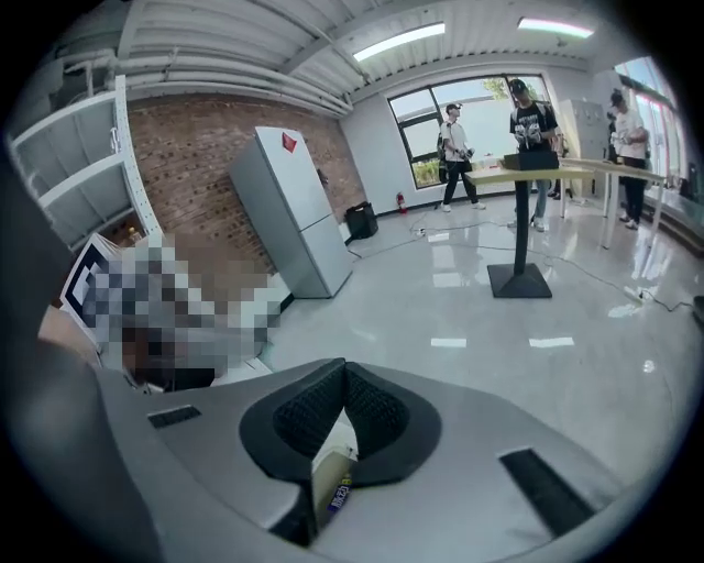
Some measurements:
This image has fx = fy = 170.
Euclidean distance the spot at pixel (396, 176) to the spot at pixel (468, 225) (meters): 2.18
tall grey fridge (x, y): (289, 209)
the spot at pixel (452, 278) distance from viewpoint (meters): 1.14
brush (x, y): No brush in view.
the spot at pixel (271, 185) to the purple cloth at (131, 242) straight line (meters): Can't see any purple cloth.
